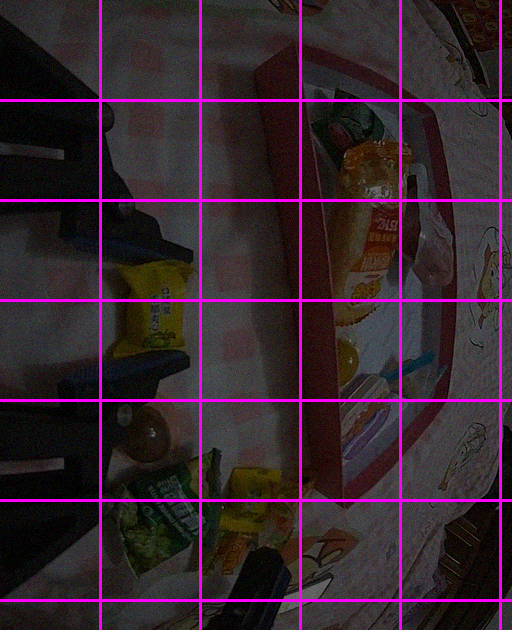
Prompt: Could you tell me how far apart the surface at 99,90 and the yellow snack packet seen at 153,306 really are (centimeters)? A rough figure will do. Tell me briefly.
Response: Somewhere around 9 cm.

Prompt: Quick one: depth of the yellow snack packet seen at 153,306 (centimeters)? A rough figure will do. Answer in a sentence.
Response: It's about 10 cm away.

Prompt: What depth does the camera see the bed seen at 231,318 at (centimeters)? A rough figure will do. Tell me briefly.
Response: 14 cm from the camera.

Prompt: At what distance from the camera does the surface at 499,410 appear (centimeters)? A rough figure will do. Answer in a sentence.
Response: The surface at 499,410 sits about 73 cm away.

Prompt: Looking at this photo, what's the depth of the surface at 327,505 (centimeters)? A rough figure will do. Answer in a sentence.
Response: It's 21 cm away.

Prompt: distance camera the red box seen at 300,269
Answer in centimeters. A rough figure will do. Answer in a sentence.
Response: I'd say 14 cm.

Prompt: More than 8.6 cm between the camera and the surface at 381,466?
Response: Yep

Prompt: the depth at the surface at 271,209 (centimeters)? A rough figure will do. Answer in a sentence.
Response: I'd say 14 cm.

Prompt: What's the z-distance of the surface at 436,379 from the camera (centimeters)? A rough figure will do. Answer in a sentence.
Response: It's 21 cm away.

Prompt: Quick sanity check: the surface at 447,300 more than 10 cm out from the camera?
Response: Yep

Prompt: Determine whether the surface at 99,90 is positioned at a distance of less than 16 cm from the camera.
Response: Yep

